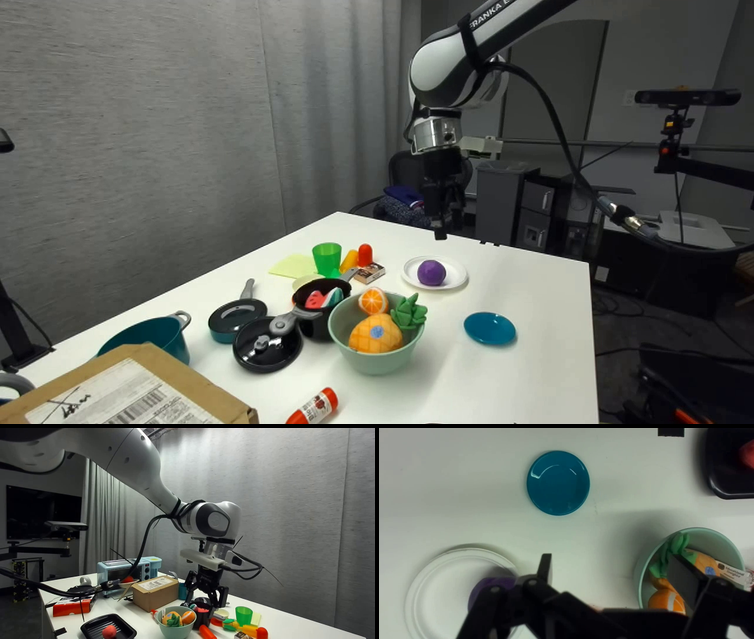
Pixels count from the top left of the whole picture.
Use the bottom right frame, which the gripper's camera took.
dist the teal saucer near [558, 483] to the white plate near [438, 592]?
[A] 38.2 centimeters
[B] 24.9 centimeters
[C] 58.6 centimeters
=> B
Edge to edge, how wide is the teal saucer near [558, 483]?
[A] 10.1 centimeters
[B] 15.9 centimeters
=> A
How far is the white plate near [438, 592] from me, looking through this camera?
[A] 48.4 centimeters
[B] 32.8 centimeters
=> B
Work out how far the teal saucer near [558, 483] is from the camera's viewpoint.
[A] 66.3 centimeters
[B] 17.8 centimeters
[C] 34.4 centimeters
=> C
